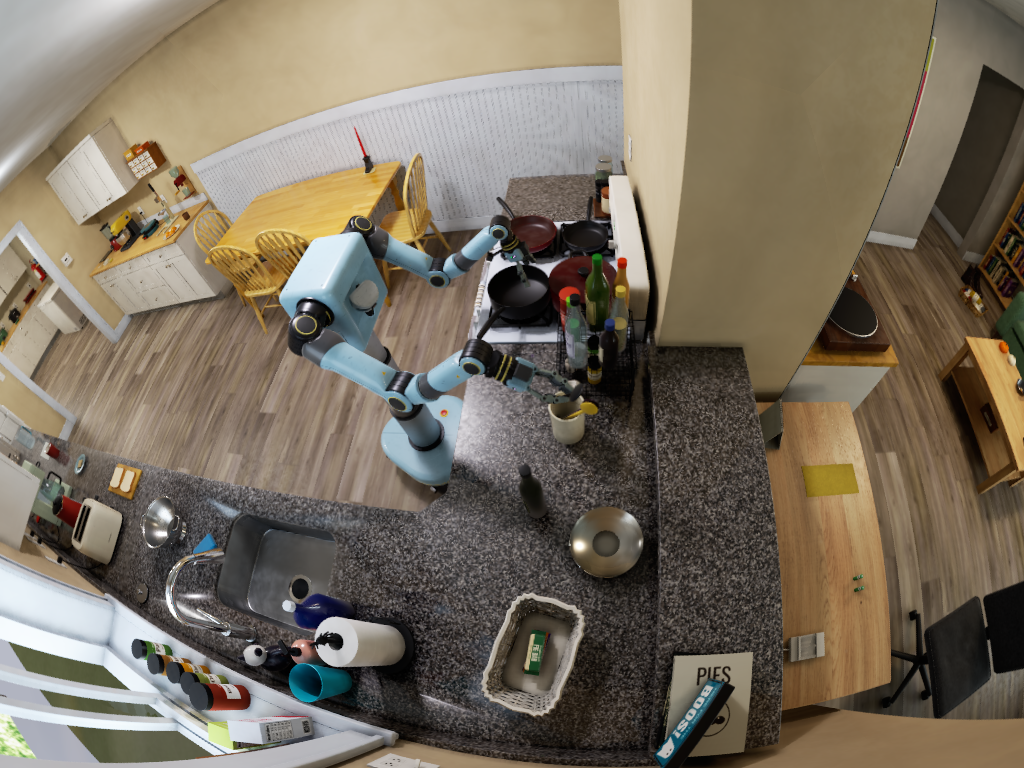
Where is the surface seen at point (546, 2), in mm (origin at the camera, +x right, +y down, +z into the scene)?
(215, -2377, 1911)

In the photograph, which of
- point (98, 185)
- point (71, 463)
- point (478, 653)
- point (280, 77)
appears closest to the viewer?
point (478, 653)

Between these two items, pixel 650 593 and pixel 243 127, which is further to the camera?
pixel 243 127

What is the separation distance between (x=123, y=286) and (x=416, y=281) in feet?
12.857

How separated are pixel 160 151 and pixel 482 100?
3.246m

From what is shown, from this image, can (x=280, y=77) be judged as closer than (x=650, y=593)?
No

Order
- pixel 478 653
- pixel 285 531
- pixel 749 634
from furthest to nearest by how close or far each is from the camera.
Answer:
pixel 285 531 > pixel 478 653 > pixel 749 634

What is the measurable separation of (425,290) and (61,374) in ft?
20.663

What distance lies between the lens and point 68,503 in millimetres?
1245

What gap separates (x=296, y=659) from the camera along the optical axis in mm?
899

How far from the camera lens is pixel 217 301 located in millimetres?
3739

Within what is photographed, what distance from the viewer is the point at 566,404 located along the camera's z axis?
1.290m

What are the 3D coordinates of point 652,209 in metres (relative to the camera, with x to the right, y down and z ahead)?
(0.469, -0.582, 1.295)

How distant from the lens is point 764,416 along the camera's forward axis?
1.359 metres

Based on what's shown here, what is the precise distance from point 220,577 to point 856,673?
7.287ft

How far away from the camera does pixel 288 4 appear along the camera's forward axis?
1.841m

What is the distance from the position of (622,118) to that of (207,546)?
339.8cm

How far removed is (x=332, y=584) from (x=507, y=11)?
3138 mm

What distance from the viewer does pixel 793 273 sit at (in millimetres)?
997

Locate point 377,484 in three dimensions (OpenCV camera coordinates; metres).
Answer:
(-0.771, 0.576, 2.326)

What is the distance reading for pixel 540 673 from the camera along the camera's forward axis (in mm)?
932

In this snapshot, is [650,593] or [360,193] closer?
[650,593]

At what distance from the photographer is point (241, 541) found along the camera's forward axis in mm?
1351
